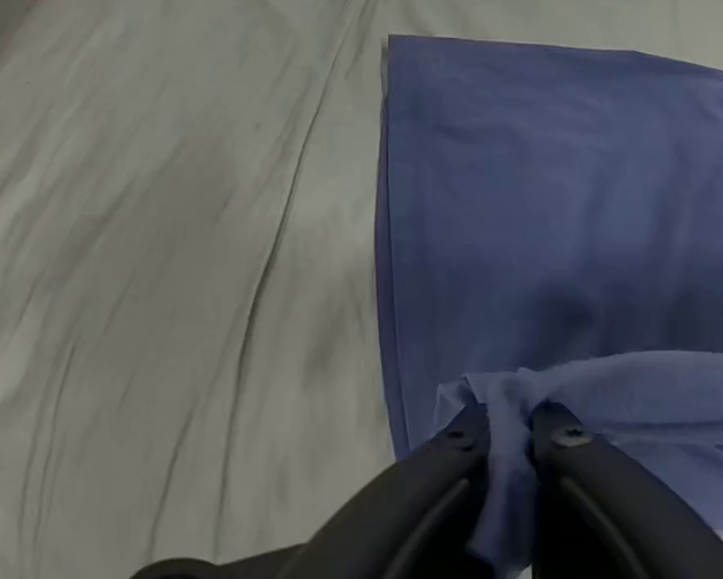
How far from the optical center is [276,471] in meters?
0.213

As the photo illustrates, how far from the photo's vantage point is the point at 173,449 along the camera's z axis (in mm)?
219

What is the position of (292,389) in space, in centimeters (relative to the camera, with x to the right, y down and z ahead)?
(-3.5, 4.8, 22.4)

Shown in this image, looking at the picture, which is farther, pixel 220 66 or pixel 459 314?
pixel 220 66

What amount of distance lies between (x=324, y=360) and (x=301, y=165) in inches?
4.39

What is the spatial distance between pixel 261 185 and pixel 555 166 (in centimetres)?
17.4

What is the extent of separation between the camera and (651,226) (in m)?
0.237

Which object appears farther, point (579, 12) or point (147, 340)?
point (579, 12)

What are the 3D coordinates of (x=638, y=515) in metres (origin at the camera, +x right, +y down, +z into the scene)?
(0.040, 0.038, 0.060)

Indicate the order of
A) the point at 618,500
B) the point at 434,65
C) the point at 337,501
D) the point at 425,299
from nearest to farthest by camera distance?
1. the point at 618,500
2. the point at 337,501
3. the point at 425,299
4. the point at 434,65

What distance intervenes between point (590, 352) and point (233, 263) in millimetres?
190

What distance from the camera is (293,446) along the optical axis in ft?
0.709

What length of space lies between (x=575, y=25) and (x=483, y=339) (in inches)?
10.40

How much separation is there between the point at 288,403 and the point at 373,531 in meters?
0.157

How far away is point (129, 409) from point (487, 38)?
326 mm

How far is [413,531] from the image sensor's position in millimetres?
72

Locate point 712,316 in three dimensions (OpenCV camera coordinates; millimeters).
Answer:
(198, 23, 215)

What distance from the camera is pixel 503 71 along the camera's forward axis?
28.0 centimetres

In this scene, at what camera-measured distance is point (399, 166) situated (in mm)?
260

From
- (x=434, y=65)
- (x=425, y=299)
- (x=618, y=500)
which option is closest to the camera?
(x=618, y=500)

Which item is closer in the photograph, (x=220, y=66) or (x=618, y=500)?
(x=618, y=500)

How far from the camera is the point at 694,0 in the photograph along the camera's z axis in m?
0.314

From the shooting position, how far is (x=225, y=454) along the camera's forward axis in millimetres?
217
